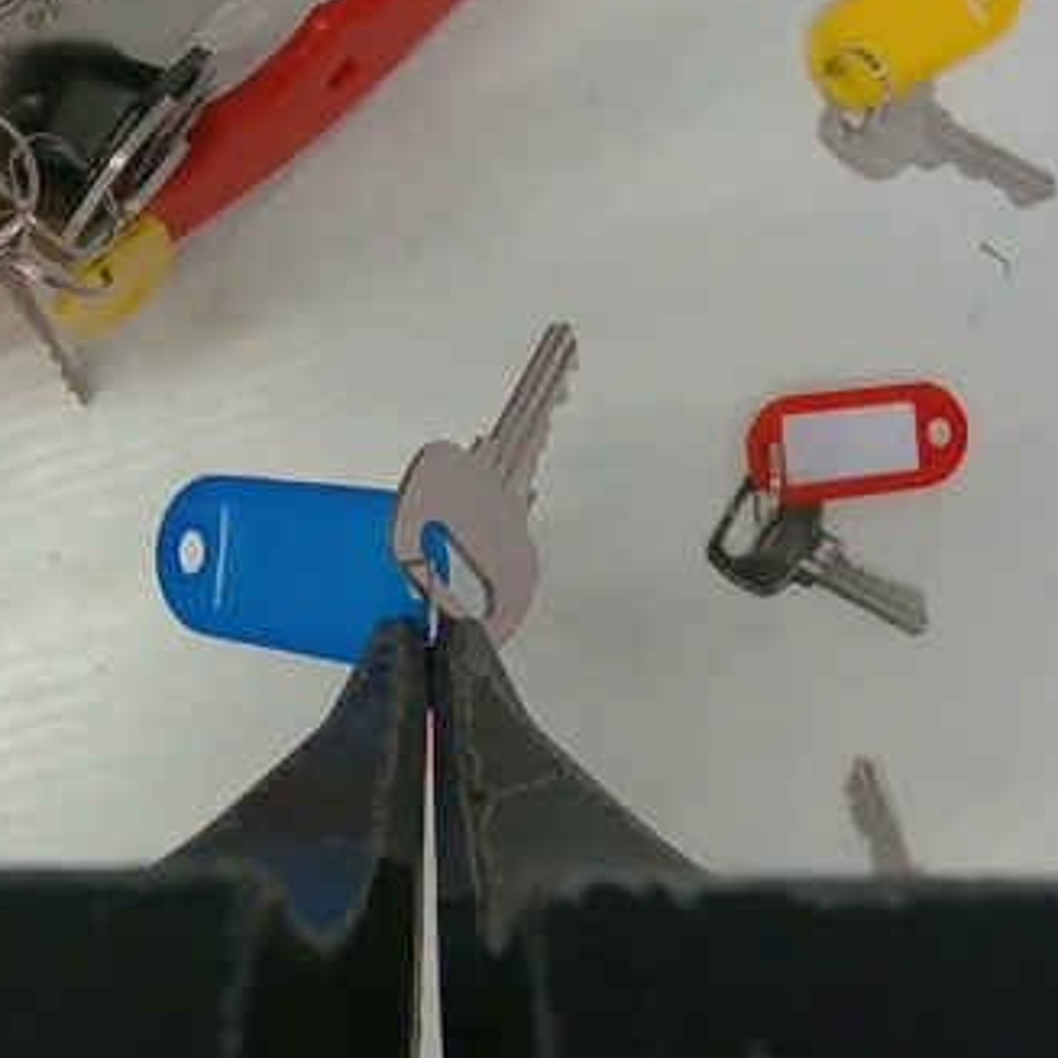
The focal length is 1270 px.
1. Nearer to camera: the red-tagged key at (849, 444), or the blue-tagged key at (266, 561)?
the blue-tagged key
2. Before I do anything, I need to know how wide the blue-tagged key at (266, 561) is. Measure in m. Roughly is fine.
0.02 m
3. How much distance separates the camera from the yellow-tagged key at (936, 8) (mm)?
249 mm
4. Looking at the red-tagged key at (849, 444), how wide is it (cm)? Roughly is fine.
2 cm
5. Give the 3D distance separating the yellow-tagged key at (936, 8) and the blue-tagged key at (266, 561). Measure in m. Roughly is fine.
0.18 m
